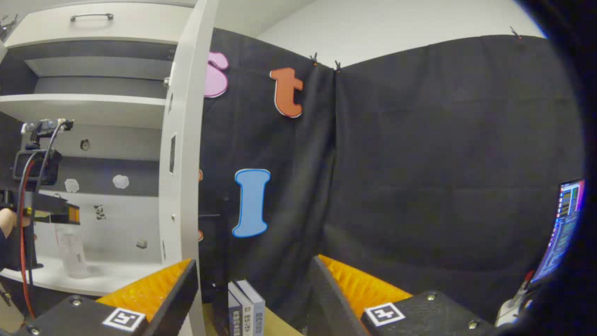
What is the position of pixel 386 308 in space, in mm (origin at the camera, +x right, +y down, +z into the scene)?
(41, 65, 72)

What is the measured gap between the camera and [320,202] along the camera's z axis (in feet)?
3.82

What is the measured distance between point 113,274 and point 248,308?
43.2 centimetres

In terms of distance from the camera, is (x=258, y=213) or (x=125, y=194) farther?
(x=258, y=213)

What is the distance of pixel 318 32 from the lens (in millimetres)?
1282

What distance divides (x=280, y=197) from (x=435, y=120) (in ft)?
2.58

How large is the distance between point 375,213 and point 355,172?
0.24 meters

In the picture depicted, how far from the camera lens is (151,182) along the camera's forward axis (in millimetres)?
617

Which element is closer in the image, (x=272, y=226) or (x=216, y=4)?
(x=216, y=4)

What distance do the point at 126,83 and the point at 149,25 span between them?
29.2 cm

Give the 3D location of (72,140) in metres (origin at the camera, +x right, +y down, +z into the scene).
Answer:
(-0.685, -0.101, 0.428)

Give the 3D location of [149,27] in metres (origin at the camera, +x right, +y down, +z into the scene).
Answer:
(-0.304, -0.362, 0.322)

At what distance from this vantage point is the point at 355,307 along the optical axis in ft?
0.27

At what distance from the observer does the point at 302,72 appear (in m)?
1.04

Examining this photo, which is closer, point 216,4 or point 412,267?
point 216,4

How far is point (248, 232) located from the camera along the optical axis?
0.95 m

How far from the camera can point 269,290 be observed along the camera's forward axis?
3.464 ft

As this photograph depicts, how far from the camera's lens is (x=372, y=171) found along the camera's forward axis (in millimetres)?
1014

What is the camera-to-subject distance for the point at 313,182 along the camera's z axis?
3.614ft

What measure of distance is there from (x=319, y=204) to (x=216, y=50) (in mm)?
969

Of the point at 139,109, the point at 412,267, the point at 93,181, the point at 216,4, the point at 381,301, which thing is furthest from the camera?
the point at 412,267

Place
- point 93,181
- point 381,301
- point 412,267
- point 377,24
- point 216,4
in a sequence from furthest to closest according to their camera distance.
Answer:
point 377,24, point 412,267, point 93,181, point 216,4, point 381,301

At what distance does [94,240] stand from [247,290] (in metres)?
0.57
